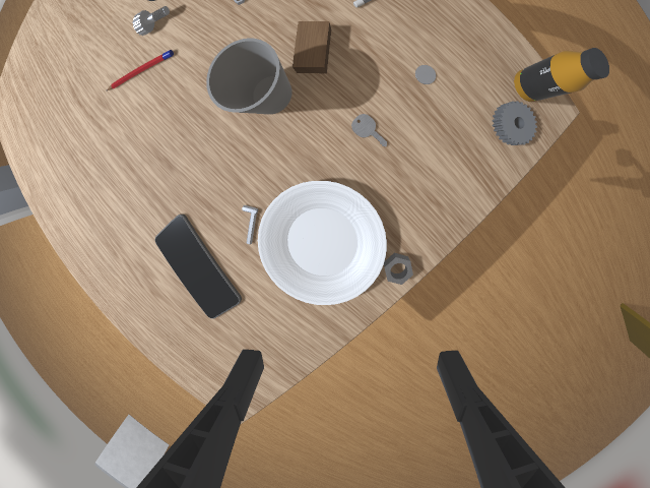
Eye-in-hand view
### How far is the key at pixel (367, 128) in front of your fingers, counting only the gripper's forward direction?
approx. 24.8 cm

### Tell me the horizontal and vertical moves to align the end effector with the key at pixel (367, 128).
right 1.8 cm; up 10.8 cm

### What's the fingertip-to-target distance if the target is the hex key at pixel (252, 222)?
approx. 28.0 cm

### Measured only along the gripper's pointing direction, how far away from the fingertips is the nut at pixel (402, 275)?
approx. 24.8 cm

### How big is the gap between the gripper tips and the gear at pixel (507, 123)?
approx. 31.3 cm

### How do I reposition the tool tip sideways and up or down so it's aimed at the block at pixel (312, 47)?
left 4.2 cm; up 20.1 cm

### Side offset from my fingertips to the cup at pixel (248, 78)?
left 11.3 cm

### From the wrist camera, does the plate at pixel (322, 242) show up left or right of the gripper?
left

